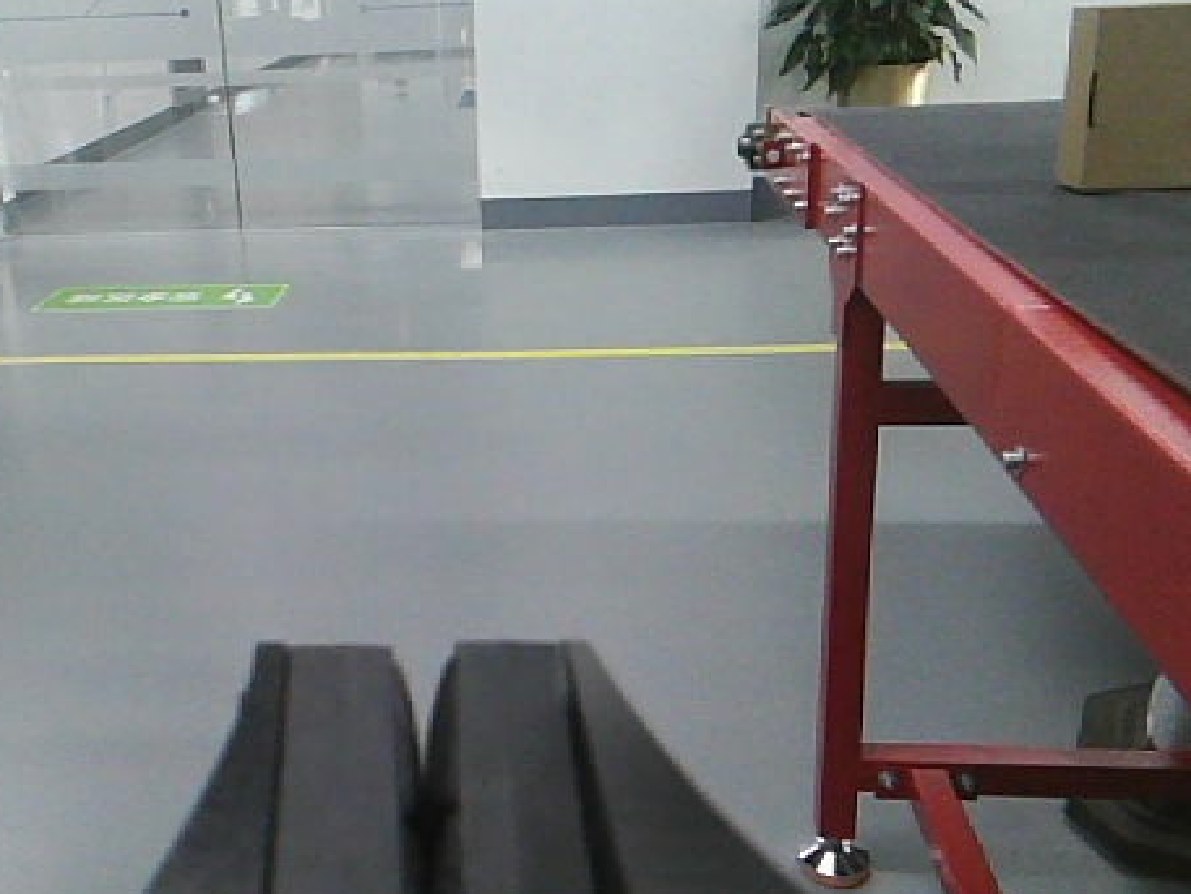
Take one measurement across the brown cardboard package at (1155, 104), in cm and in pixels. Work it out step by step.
Physical span ~ 15.3 cm
Endpoints: (1155, 6), (1155, 188)
Apparent span = 188 - 6 = 182 px
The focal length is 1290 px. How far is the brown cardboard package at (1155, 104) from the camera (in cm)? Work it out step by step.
Distance from the camera = focal length * physical span / apparent span = 1290 * 15.3 / 182 = 108.4 cm
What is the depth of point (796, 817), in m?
1.502
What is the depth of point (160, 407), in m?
2.932
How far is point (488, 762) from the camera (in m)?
0.097
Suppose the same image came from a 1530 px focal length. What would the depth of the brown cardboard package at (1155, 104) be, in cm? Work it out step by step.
Distance from the camera = focal length * physical span / apparent span = 1530 * 15.3 / 182 = 128.6 cm
